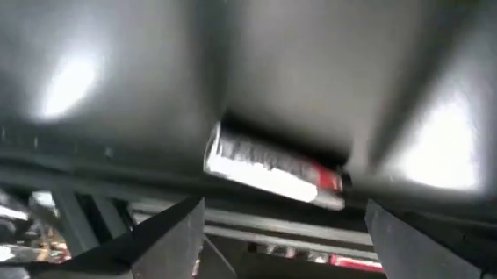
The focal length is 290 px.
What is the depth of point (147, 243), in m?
0.07
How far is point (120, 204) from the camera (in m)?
0.14
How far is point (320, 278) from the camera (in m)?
0.45
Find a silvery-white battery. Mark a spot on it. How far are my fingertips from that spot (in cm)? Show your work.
Where the fingertips would meet: at (284, 210), depth ≈ 11.0 cm
Silvery-white battery: at (242, 160), depth ≈ 10.0 cm
Forward = object depth - fingertip depth = 10.0 - 11.0 = -1.0 cm
Right of the fingertips ≈ -1.5 cm
Down from the fingertips ≈ -1.9 cm
Straight-line distance = sqrt(forward^2 + right^2 + down^2) = sqrt((-1.0)^2 + (-1.5)^2 + (-1.9)^2) = 2.6 cm
